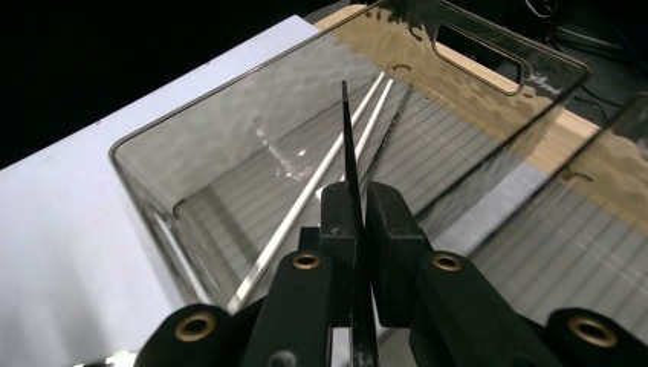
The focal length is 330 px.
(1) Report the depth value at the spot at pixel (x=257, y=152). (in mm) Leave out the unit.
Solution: 285
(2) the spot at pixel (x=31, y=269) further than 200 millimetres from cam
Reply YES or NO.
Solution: YES.
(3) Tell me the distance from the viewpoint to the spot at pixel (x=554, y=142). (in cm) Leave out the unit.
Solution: 26.2
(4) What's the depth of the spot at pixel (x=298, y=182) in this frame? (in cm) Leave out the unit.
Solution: 26.5
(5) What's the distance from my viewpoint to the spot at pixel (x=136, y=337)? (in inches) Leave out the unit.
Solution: 8.4
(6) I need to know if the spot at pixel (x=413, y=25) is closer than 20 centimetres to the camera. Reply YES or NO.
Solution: NO.
